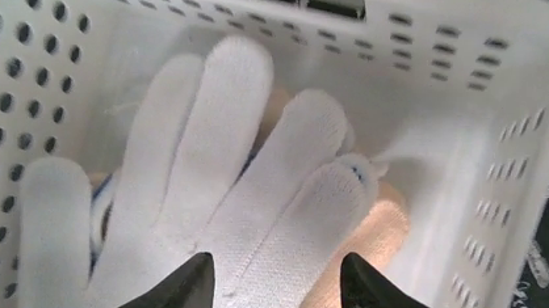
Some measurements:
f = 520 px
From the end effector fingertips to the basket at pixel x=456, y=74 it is 105 mm.
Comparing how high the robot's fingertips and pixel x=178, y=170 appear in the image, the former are lower.
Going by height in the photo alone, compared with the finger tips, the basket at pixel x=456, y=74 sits higher.
